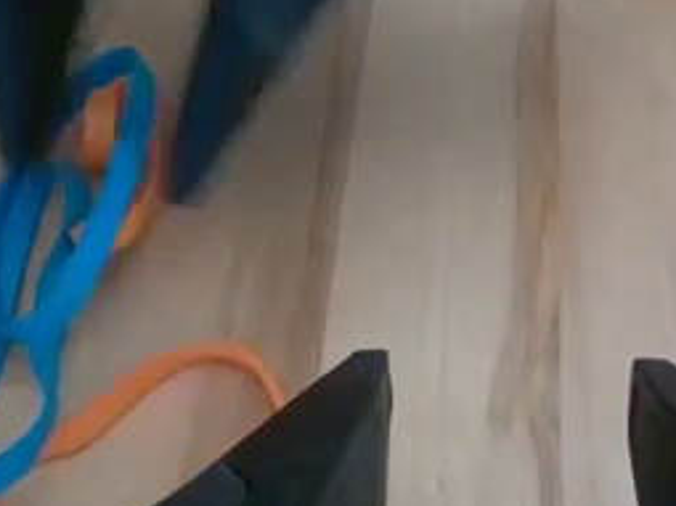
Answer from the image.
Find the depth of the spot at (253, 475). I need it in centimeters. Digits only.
7.2
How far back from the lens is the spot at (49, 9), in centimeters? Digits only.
17.4
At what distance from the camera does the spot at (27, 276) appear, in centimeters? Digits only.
19.4
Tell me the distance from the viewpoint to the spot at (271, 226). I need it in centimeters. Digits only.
19.1
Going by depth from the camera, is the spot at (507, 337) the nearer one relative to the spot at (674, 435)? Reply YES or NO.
NO.
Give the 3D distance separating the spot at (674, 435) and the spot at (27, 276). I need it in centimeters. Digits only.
14.8
